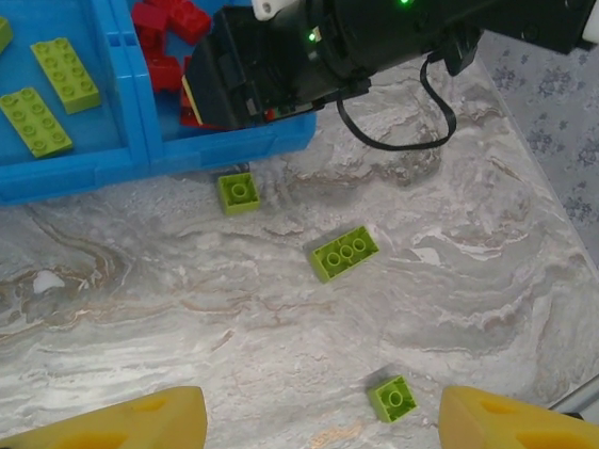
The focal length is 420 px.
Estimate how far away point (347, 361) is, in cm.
39.3
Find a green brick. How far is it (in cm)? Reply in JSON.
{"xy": [59, 60], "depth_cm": 37.1}
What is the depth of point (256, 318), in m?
0.378
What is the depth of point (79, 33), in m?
0.406
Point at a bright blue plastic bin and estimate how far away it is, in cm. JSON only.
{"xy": [109, 155], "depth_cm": 32.5}
